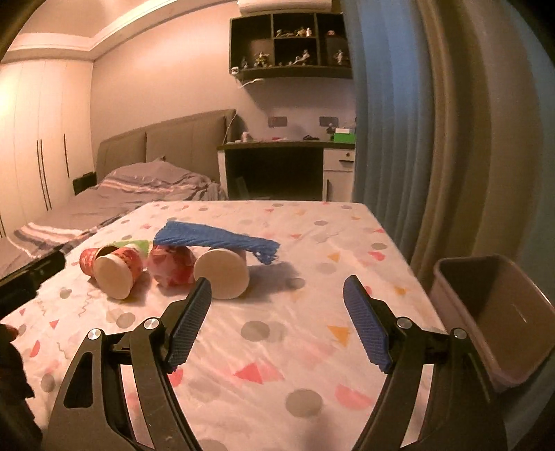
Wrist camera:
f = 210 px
In camera coordinates, the surface at (272, 150) has a depth of 5.3 feet.
Comparing how far the surface at (173, 159) and the surface at (370, 143) are from the camera, the farther is the surface at (173, 159).
From the viewpoint of this photo, the surface at (244, 79) is 5.1 feet away.
Between the surface at (282, 131) and the surface at (416, 130), the lens is nearest to the surface at (416, 130).
